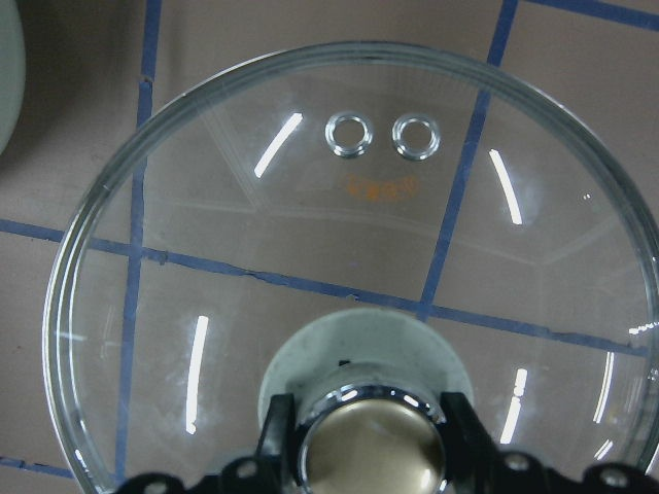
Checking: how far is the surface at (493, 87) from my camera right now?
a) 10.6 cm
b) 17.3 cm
b
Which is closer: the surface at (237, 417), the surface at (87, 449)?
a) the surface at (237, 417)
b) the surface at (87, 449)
b
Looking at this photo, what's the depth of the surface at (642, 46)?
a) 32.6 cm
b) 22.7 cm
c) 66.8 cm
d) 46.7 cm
a
